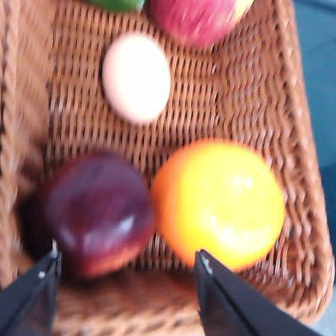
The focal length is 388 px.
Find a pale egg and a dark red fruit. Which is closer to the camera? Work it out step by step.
Pale egg: pixel (137, 78), depth ≈ 23.9 cm
Dark red fruit: pixel (96, 212), depth ≈ 18.2 cm
Comparison: 18.2 < 23.9
Closer: dark red fruit
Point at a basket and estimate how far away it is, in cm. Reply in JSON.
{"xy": [1, 179], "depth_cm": 17.9}
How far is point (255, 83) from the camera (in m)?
0.280
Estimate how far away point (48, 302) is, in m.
0.109
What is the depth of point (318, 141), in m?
0.339
